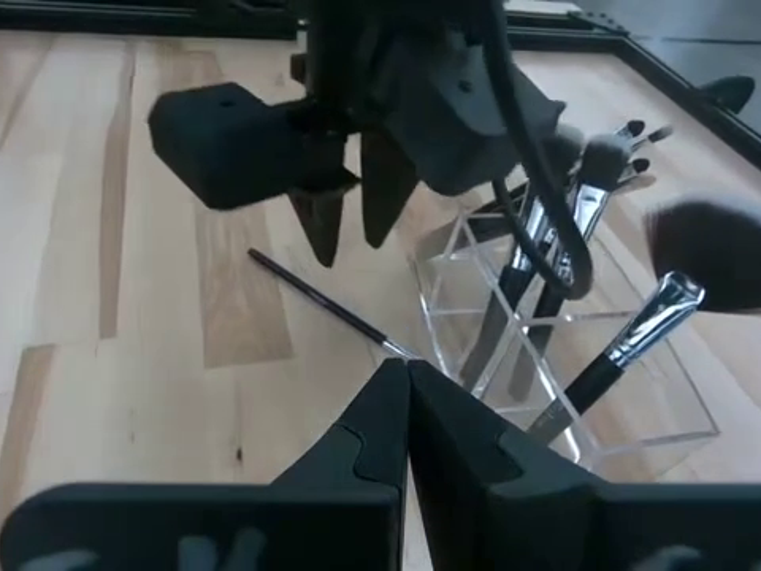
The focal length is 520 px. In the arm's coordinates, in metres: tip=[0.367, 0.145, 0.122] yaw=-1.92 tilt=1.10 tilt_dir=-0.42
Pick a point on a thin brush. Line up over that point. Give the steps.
Thin brush: pixel (308, 291)
Where the gripper would land: (332, 557)
Error right in the picture ≈ -0.019 m
Error up in the picture ≈ 0.143 m
Picture right, in the arm's axes = (cos(yaw), sin(yaw)) = (cos(-1.92), sin(-1.92)) = (-0.342, -0.940)
Picture up, in the arm's axes = (-sin(yaw), cos(yaw)) = (0.940, -0.342)
Move = error right × picture right + error up × picture up = -0.019 × (-0.342, -0.940) + 0.143 × (0.940, -0.342) = (0.141, -0.031) m
Goal = tip + move = (0.367, 0.145) + (0.141, -0.031) = (0.508, 0.114) m
Length of the move = √(0.141² + (-0.031)²) = 0.144 m
Already lined up (within 0.02 m)? 0.144 ≥ 0.02, so no
